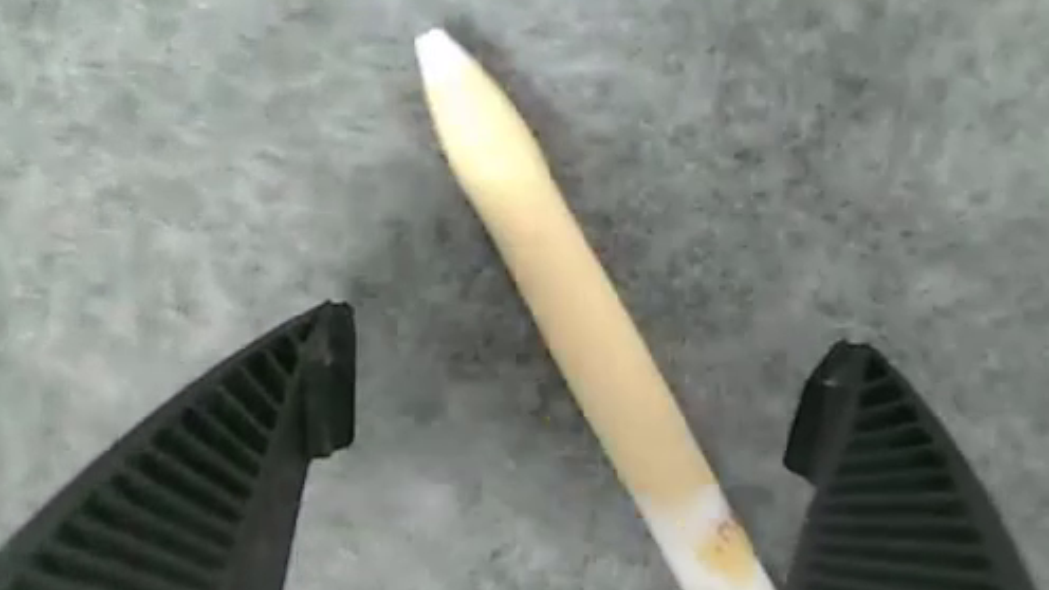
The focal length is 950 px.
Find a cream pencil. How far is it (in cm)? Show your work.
Pixel: (525, 212)
Edge pixels: (562, 373), (639, 332)
Span in the image = sqrt((639 - 562)^2 + (373 - 332)^2) = 87 px
Physical span: about 1.1 cm
Depth = focal length * physical span / span in the image = 950 * 1.1 / 87 = 12.0 cm
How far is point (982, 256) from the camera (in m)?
0.13
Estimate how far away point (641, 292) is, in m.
0.13
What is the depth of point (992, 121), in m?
0.13
